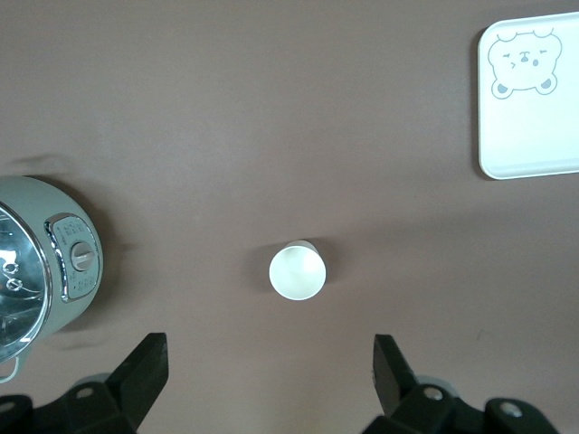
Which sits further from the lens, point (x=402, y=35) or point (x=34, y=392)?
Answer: Point (x=34, y=392)
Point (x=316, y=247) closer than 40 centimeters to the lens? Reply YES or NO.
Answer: NO
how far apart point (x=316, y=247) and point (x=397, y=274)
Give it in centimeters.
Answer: About 13.8 centimeters
